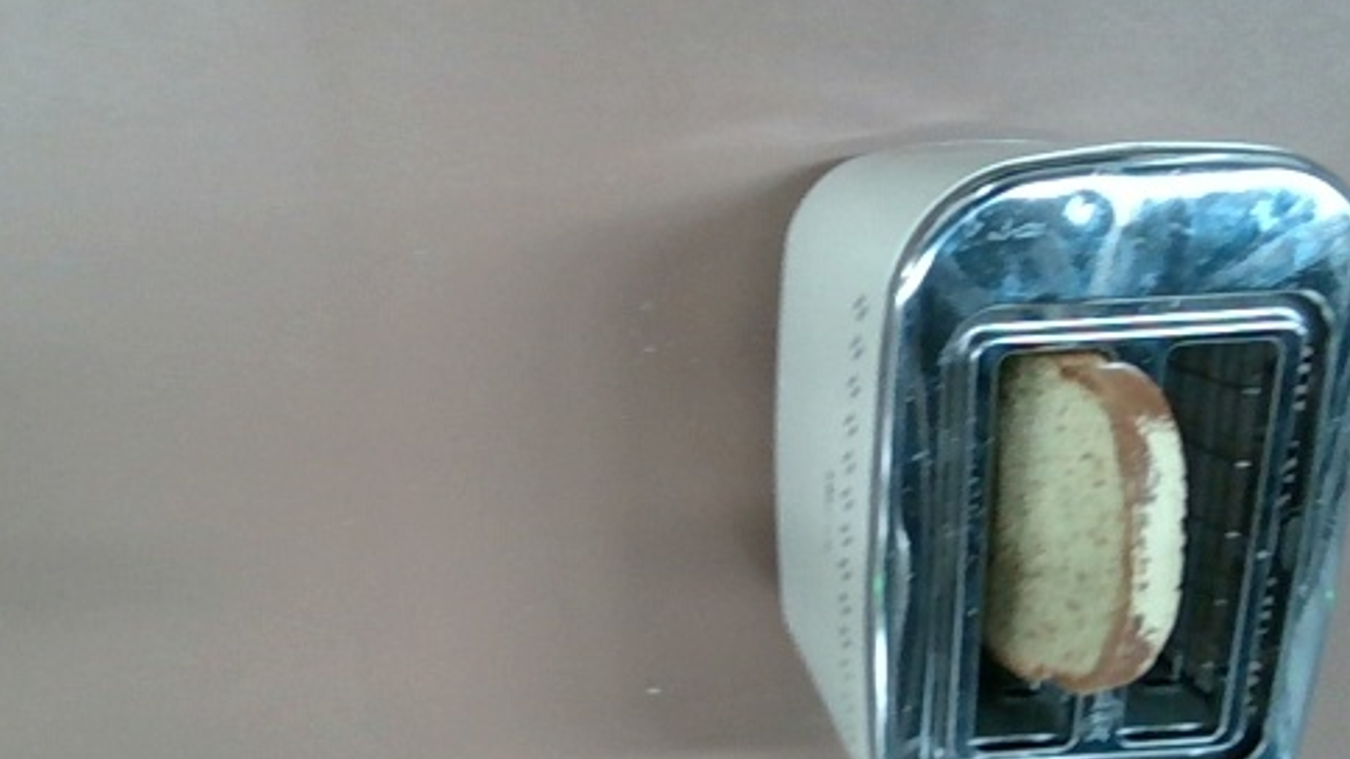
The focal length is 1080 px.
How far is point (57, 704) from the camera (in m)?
0.55
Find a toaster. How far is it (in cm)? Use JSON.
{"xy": [1206, 266], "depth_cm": 31.8}
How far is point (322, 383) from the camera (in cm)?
50.3
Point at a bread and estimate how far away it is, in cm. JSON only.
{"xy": [1089, 456], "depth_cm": 32.3}
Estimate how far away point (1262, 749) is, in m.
0.37
